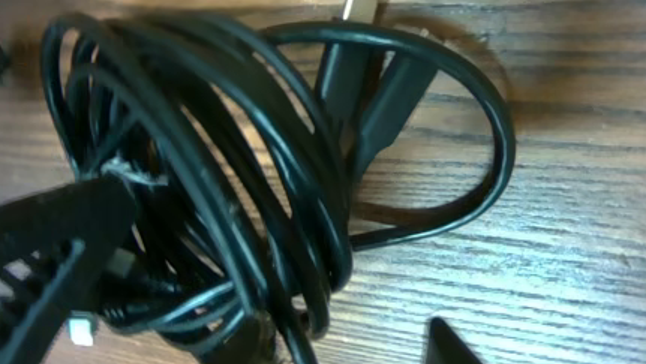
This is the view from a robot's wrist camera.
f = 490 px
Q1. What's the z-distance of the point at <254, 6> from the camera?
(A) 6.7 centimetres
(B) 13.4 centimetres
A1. B

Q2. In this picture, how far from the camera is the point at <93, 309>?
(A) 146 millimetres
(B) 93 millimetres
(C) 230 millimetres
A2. A

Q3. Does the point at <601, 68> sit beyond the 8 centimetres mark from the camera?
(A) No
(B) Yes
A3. B

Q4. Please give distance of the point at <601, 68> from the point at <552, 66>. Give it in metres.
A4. 0.011 metres

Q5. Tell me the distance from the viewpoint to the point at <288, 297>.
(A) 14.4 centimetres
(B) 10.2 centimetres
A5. B

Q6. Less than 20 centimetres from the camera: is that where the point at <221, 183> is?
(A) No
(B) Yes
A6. B

